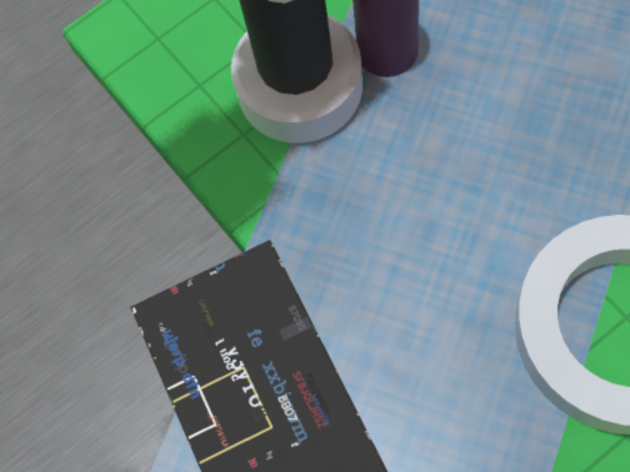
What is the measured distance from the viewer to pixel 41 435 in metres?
1.369

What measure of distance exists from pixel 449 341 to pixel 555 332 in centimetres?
6.0

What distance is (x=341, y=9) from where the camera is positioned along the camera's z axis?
658mm

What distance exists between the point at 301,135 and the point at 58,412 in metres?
0.889

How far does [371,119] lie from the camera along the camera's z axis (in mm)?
628

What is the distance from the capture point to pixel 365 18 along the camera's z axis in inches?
22.94

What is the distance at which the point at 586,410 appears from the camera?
53.1 cm

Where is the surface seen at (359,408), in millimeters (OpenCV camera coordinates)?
(24, 95, 565)

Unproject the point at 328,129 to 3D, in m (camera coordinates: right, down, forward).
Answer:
(0.008, -0.064, 0.614)

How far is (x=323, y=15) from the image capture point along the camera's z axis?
54.8 centimetres

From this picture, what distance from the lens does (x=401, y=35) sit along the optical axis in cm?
59.6

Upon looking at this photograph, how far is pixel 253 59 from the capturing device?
609 millimetres

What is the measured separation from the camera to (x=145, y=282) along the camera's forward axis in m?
1.435

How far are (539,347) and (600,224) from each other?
7.9cm

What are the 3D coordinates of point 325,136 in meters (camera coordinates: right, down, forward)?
(0.006, -0.060, 0.621)
